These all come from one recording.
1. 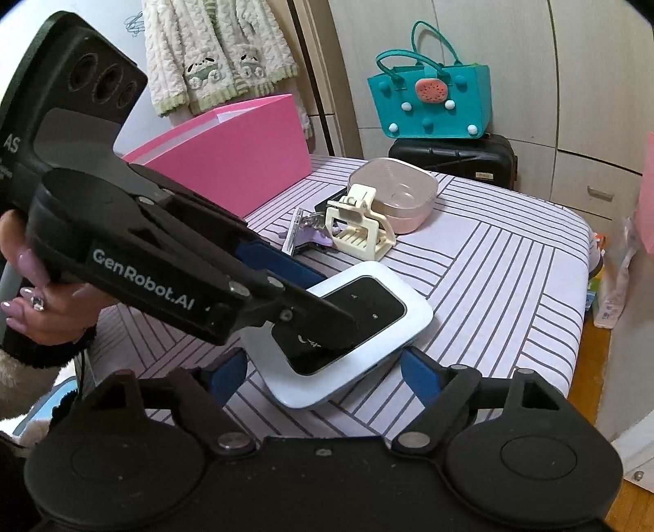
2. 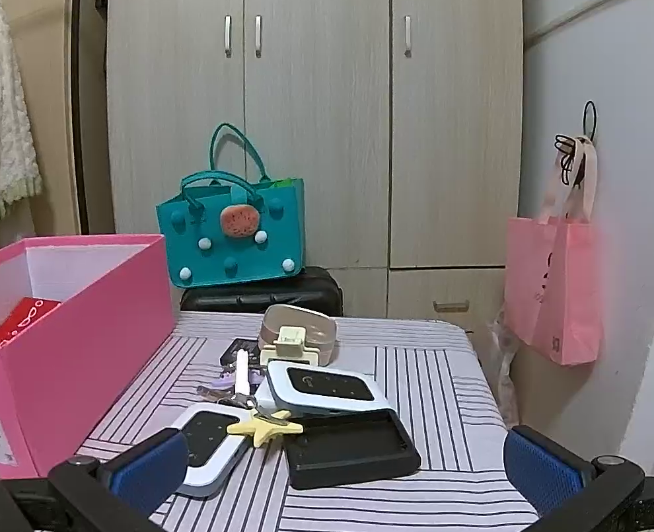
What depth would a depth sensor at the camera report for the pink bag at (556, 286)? 844 millimeters.
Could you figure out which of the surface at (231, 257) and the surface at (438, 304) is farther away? The surface at (438, 304).
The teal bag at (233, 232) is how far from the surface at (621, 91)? 799 millimeters.
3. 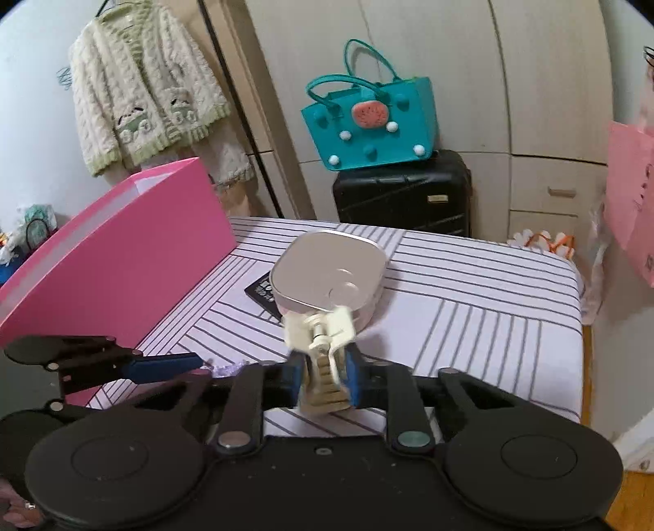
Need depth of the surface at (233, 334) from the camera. 227 millimeters.
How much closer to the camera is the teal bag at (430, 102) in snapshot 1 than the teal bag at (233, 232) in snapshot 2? 364 millimeters.
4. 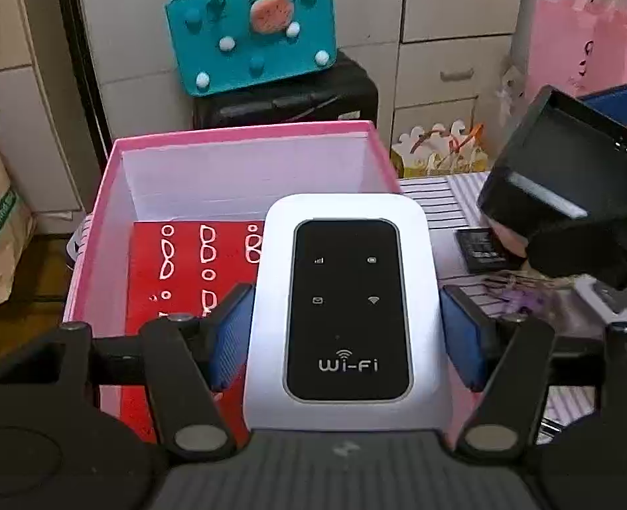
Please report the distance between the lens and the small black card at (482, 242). 429 millimeters.
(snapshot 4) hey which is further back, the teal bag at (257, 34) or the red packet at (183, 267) The teal bag.
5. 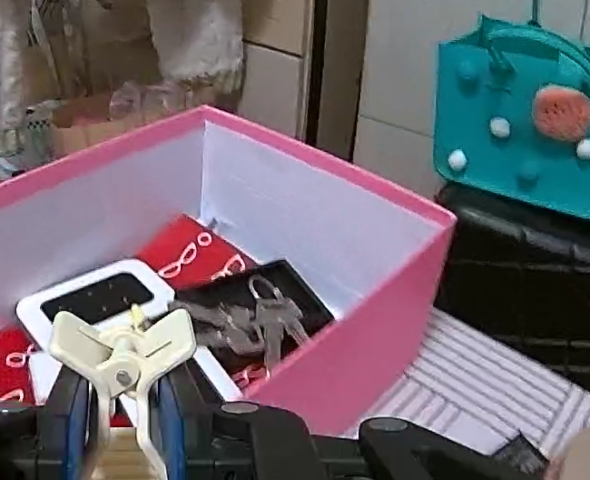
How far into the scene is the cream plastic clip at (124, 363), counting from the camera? 133 millimeters.
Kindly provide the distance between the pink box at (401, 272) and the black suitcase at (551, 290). 611 millimeters.
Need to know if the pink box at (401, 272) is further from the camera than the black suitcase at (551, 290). No.
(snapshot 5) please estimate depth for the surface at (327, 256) 453 millimeters.
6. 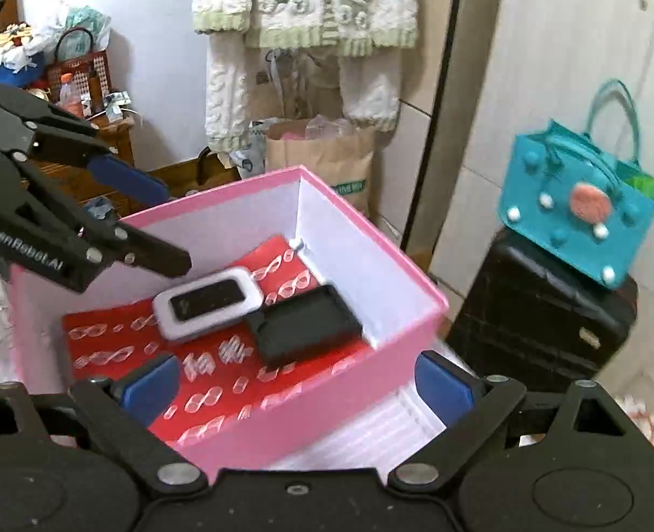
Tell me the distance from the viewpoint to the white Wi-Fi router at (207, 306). 360 millimeters.
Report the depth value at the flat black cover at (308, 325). 349 millimeters.
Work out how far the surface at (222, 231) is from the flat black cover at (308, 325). 124 millimeters.
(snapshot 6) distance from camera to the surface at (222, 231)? 381 millimeters.
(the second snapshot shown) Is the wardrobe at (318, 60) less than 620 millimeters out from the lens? No.
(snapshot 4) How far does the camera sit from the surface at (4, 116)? 1034 millimeters.
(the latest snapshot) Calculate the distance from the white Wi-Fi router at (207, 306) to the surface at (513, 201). 625 millimeters.
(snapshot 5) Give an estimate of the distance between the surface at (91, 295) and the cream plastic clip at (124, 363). 301 millimeters.
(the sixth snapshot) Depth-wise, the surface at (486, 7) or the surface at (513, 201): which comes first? The surface at (513, 201).
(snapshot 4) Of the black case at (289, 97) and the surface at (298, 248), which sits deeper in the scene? The black case at (289, 97).
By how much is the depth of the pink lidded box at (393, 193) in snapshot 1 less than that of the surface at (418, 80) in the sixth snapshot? 846 millimeters.
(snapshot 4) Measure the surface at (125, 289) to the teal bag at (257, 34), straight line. 606 millimeters.
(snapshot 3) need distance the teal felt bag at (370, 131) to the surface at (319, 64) 311 millimeters.
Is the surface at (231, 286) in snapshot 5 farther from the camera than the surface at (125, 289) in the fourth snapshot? Yes.
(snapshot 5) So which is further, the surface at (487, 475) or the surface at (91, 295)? The surface at (91, 295).
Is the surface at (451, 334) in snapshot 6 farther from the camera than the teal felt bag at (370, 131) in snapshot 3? Yes.
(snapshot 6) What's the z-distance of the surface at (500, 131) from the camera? 852 millimeters.
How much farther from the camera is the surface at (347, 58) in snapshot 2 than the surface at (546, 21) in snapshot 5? 179 millimeters.
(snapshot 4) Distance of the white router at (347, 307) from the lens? 153 millimeters.
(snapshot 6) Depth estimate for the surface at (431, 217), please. 1354 millimeters.
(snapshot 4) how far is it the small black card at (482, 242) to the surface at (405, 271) 296 millimeters.
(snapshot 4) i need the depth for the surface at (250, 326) 148 millimeters.
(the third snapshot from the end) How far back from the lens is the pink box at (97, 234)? 298 millimeters.
